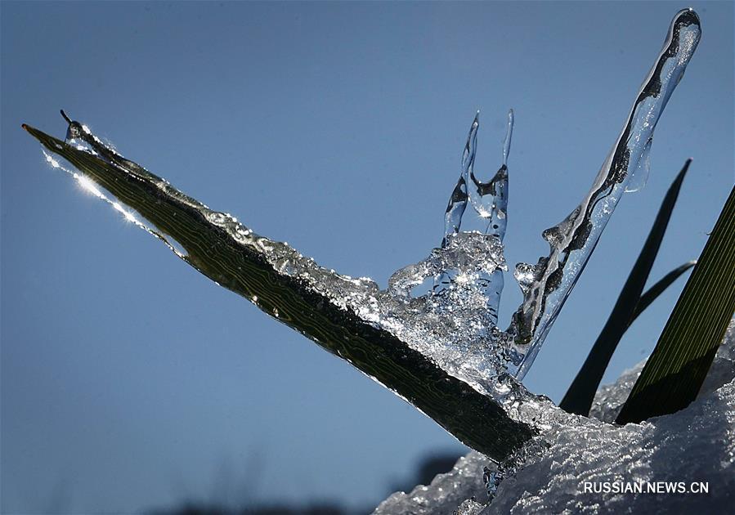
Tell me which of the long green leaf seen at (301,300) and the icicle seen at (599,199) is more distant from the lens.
the icicle
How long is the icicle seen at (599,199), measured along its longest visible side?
86 mm
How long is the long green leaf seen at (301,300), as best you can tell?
107 mm
